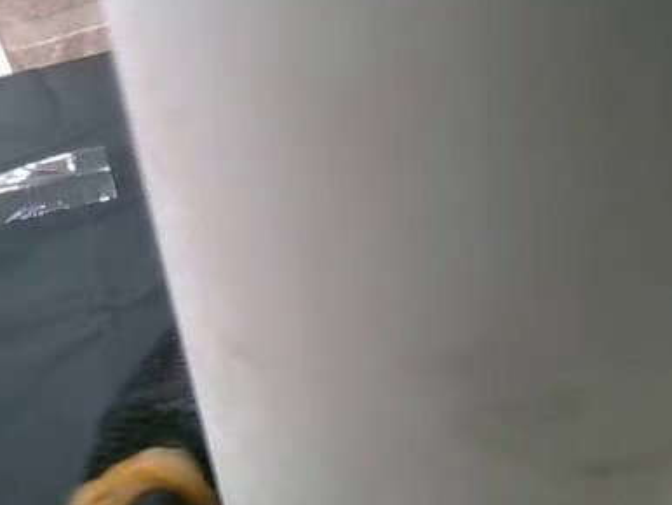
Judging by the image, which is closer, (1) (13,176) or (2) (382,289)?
(2) (382,289)

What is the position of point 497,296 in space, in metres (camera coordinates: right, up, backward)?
(0.011, -0.003, -0.046)

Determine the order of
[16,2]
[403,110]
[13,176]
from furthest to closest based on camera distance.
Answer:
[16,2]
[13,176]
[403,110]

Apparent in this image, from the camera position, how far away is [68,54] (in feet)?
2.75

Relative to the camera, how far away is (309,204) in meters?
0.04

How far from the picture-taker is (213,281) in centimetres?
5.3

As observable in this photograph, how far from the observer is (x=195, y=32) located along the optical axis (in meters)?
0.04

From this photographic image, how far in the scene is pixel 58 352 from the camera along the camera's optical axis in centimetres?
27.4

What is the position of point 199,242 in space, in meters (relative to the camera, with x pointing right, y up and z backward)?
(-0.010, 0.001, -0.052)

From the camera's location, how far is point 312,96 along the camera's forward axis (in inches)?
1.62

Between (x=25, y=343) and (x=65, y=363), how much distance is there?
2.4 centimetres

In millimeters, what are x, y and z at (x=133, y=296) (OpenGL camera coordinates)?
(-84, -18, -295)

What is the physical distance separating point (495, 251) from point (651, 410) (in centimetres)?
2.0

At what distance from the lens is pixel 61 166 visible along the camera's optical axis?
387 millimetres

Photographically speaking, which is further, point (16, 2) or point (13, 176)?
point (16, 2)

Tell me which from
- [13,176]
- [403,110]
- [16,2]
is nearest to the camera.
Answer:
[403,110]

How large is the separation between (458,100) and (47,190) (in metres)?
0.37

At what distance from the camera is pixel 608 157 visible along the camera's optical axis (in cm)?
4.0

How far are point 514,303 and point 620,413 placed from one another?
0.01m

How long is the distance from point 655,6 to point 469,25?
0.40 inches

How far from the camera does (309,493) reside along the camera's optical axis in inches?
2.40

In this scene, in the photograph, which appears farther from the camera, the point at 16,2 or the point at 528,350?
the point at 16,2
